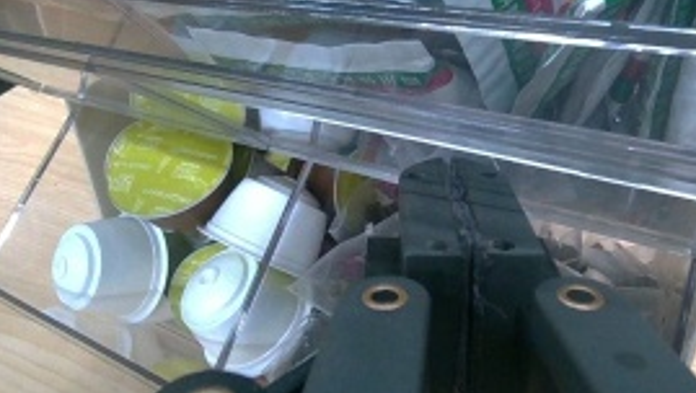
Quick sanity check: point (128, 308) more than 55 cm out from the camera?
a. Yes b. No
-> b. No
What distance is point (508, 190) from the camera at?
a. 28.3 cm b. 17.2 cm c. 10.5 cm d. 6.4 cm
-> c. 10.5 cm
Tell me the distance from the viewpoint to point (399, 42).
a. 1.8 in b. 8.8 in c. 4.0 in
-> c. 4.0 in
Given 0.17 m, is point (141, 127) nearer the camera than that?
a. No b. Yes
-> a. No
